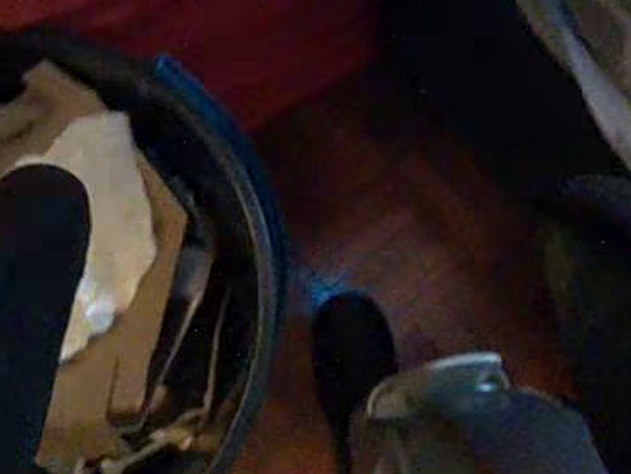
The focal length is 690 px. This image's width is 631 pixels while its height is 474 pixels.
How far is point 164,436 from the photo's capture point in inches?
14.03

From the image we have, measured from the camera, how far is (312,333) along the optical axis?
1.897 ft

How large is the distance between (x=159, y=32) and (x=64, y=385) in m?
0.191

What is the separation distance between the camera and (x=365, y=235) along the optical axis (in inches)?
23.34

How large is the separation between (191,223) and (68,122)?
0.277 ft

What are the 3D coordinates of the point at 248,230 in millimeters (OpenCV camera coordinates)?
(-29, -3, 301)

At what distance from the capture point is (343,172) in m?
0.596

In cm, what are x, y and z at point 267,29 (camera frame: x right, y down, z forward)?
(-3.0, -13.3, 42.7)

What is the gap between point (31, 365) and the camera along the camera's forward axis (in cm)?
7.6

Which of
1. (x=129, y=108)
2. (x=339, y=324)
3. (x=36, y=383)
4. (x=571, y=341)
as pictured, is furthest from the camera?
(x=339, y=324)

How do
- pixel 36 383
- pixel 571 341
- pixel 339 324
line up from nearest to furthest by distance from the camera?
pixel 36 383, pixel 571 341, pixel 339 324

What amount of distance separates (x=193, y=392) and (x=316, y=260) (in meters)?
0.234

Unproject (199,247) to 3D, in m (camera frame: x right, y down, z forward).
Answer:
(-0.065, 0.005, 0.383)

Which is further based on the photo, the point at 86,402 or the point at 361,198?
the point at 361,198

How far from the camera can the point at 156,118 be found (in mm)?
325

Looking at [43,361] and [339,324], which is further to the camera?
[339,324]

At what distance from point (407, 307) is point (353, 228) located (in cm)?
7.9

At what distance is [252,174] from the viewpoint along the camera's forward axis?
0.308 meters

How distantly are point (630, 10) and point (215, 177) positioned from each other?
201 millimetres

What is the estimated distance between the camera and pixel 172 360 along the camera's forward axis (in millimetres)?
377

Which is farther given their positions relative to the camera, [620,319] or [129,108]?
[129,108]

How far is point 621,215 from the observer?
88mm
